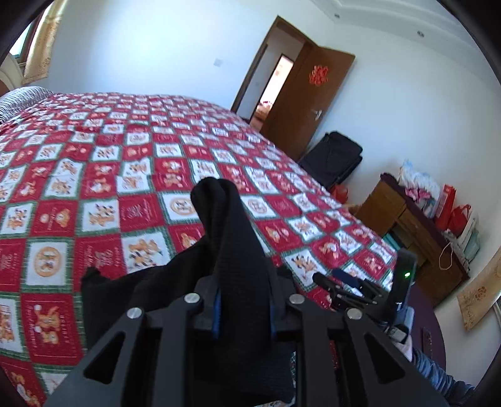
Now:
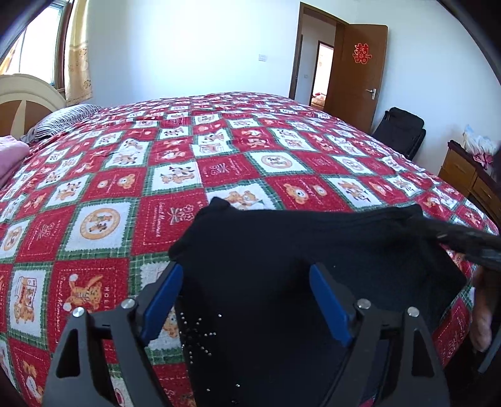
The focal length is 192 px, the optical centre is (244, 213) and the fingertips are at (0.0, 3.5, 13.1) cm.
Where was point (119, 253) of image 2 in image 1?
[65, 290]
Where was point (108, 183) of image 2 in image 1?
[49, 218]
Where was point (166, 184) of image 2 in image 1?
[93, 225]
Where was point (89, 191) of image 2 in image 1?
[34, 225]
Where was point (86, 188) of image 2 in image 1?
[32, 220]
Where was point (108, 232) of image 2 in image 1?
[55, 271]
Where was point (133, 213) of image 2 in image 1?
[70, 254]
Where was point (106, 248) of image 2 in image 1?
[55, 285]
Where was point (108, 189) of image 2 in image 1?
[49, 225]
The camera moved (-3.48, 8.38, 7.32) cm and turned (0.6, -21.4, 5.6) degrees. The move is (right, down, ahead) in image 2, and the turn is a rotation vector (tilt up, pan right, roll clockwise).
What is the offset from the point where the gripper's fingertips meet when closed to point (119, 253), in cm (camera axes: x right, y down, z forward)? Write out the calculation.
Match in image 1: (65, 290)
Lens distortion: too large to triangulate
Depth by eye ~ 15.1 cm
Right of the camera ~ -11.8 cm
Down from the camera ~ 3.7 cm
Offset = (right, down, depth) - fingertips = (-11.8, 3.7, 15.1) - (0.0, 3.5, 13.1) = (-11.8, 0.2, 2.0) cm
Is that point where the fingertips would close? no
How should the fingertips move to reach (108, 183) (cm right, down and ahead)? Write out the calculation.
Match in image 1: (49, 218)
Lens distortion: too large to triangulate
Depth by eye ~ 23.2 cm
Right of the camera ~ -20.3 cm
Down from the camera ~ -4.5 cm
Offset = (right, down, depth) - fingertips = (-20.3, -4.5, 23.2) - (0.0, 3.5, 13.1) = (-20.3, -8.0, 10.1) cm
Is that point where the fingertips would close? no
